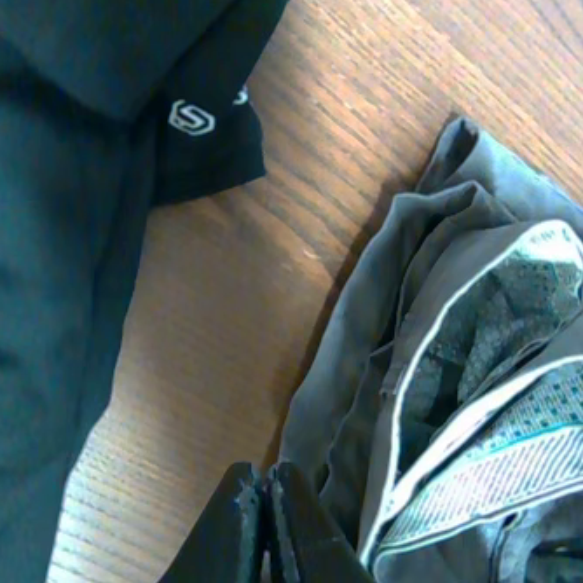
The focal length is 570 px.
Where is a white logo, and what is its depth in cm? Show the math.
Location: (189, 117)
Endpoints: (172, 110), (211, 129)
Size in the image = sqrt((211 - 172)^2 + (129 - 110)^2) = 43 px
Actual size: about 1.7 cm
Distance = focal length * actual size / size in the image = 570 * 1.7 / 43 = 22.5 cm
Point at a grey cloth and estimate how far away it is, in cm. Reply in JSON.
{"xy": [465, 562], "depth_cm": 26.6}
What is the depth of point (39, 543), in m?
0.205
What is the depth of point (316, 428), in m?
0.251
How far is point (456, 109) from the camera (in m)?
0.285
